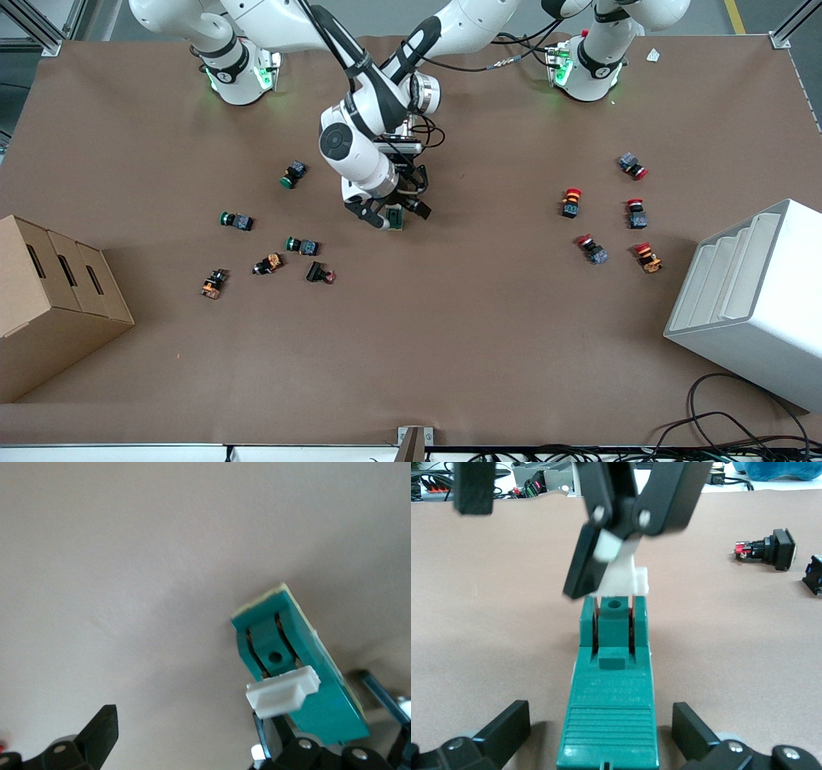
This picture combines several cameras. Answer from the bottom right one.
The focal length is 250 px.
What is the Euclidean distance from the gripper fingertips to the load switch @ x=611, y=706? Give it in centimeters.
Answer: 5
